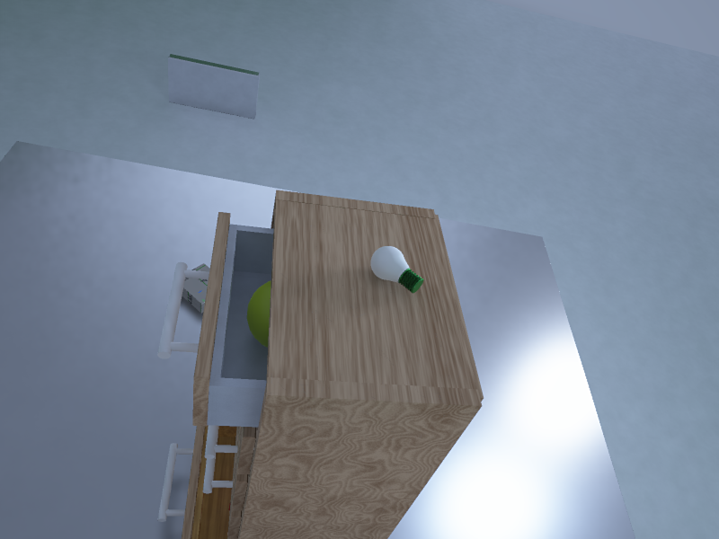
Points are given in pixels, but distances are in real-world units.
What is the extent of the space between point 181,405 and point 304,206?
1.691 ft

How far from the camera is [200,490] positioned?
773 millimetres

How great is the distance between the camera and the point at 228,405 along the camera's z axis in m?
0.48

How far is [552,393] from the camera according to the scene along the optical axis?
1124 millimetres

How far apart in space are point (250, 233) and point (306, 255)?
0.09 m

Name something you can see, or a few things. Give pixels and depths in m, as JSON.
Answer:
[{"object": "bulb", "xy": [395, 268], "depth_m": 0.513}]

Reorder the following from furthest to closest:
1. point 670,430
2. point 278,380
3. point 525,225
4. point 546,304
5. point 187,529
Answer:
point 525,225 > point 670,430 > point 546,304 > point 187,529 > point 278,380

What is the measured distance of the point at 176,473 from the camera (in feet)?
2.82

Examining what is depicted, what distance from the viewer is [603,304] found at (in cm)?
254.4

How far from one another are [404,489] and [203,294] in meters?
0.63

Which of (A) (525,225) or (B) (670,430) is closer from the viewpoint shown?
(B) (670,430)

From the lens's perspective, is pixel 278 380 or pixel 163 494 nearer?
pixel 278 380

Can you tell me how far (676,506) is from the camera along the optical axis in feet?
6.27

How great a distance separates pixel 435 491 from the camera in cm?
93.0

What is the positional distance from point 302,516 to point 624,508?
0.66 meters

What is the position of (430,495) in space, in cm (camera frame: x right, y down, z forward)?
(11.6, 36.7, 92.4)

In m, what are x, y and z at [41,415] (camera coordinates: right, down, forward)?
(-0.490, 0.225, 0.877)

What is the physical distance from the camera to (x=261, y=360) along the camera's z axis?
21.84 inches
